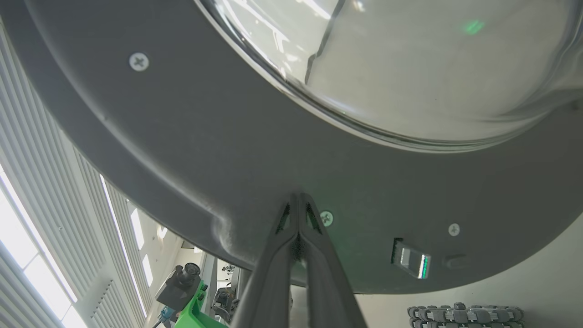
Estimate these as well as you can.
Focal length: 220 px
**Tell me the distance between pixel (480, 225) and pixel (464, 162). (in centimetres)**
4.4 cm.

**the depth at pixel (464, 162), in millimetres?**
141 mm.

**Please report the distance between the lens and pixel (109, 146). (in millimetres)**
97 mm.

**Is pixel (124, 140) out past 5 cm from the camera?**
Yes.

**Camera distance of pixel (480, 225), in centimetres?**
14.2 cm.

